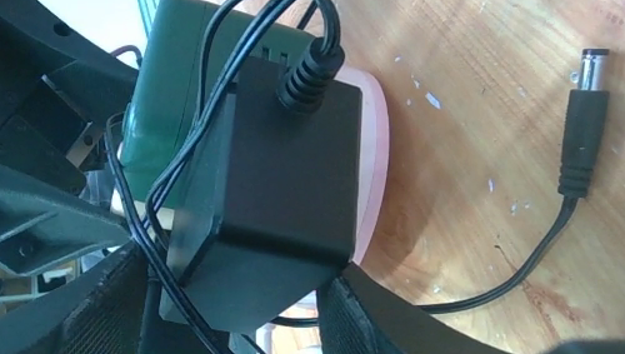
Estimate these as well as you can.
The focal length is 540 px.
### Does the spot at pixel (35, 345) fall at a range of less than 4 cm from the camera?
No.

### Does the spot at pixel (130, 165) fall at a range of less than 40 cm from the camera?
Yes.

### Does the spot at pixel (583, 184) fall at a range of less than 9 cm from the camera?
No.

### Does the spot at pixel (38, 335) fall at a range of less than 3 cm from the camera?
No.

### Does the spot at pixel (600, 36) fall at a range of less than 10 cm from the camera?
No.

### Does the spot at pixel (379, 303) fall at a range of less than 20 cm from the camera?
Yes.

